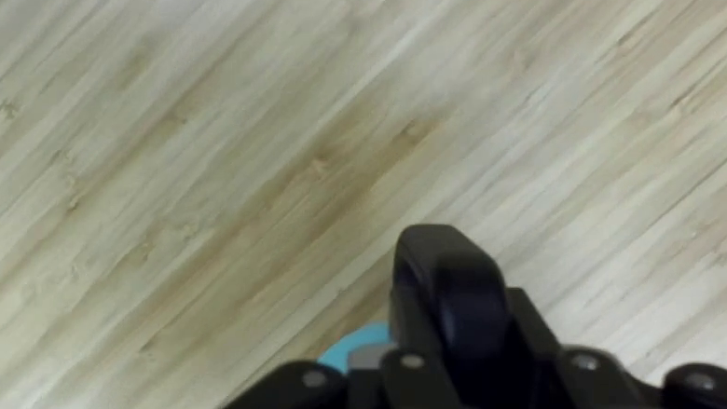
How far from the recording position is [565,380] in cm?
12.4

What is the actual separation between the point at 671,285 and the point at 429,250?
0.15m

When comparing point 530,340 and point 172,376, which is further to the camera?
point 172,376

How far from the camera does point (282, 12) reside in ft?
0.85

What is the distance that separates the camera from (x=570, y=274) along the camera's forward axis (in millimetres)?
272

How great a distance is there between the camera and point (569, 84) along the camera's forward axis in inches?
10.37

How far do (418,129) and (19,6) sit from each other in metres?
0.16

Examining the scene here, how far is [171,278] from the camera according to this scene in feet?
0.89

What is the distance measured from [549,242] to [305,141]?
0.339 feet

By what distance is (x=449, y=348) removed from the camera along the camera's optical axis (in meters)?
0.14

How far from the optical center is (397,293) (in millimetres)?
164

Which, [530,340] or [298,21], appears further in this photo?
[298,21]

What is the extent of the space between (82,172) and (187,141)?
0.04 m

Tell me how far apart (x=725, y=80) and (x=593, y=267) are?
0.09 m

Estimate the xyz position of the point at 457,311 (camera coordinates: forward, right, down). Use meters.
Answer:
(0.144, 0.020, 0.023)

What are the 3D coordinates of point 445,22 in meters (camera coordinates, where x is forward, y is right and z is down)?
(0.260, 0.030, -0.067)

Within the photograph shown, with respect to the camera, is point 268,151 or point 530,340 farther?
point 268,151

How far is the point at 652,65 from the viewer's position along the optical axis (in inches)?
10.36

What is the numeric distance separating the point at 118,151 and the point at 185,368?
91 millimetres

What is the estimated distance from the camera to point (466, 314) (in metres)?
0.14

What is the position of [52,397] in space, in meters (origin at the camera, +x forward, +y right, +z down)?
(0.276, -0.129, 0.080)
